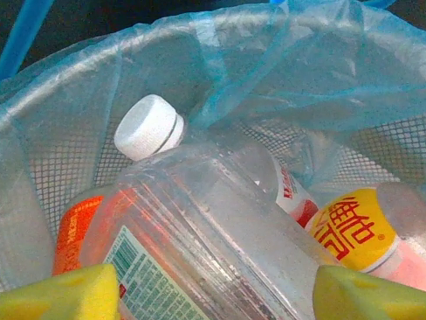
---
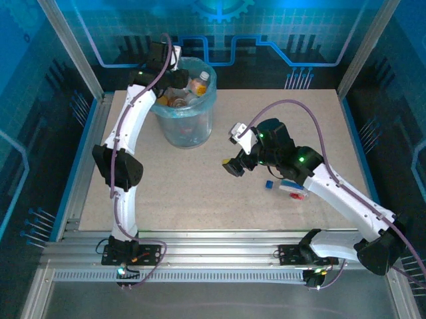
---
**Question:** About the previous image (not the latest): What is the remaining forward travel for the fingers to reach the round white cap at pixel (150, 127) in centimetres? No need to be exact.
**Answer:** 8 centimetres.

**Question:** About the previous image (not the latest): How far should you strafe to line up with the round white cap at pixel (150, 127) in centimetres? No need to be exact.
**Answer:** Left: 3 centimetres.

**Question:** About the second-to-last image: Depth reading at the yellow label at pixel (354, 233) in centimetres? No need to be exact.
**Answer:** 13 centimetres.

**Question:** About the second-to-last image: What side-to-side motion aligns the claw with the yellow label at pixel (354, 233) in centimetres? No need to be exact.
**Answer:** Right: 5 centimetres.

